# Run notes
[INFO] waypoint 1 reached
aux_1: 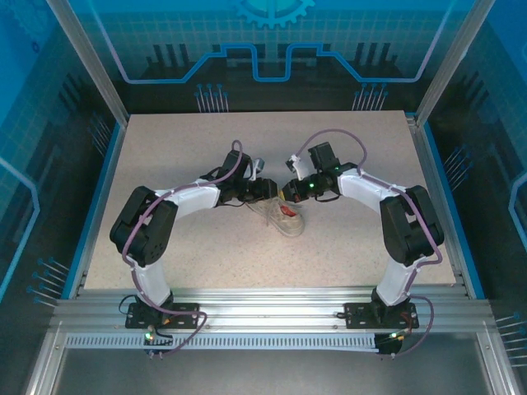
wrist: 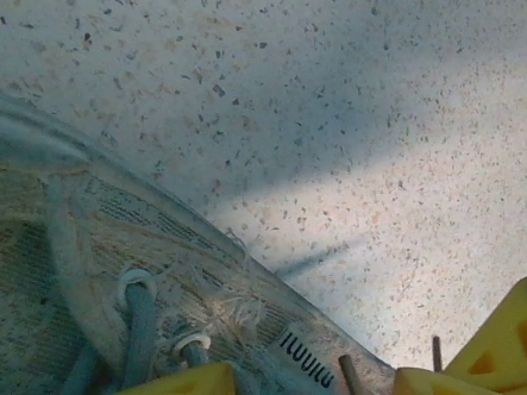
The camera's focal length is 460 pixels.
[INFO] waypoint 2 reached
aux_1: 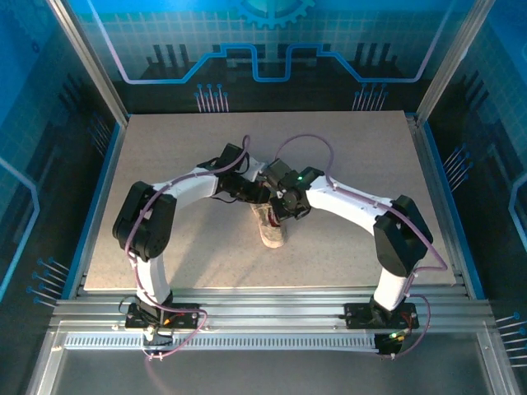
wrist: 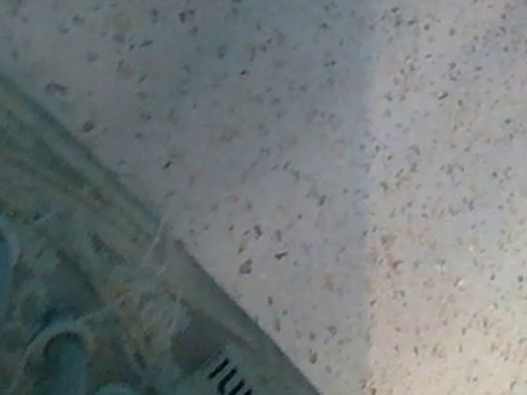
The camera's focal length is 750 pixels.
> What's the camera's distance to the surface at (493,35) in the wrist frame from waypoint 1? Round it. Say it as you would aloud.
Twelve inches.
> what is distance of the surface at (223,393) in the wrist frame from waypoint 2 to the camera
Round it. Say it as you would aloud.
Five inches.
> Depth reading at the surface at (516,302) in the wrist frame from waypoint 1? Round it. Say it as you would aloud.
Four inches.
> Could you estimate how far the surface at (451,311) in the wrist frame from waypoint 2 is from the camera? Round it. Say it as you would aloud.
Ten inches.
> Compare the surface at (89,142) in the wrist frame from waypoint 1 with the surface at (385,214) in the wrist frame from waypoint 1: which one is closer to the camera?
The surface at (89,142) in the wrist frame from waypoint 1.
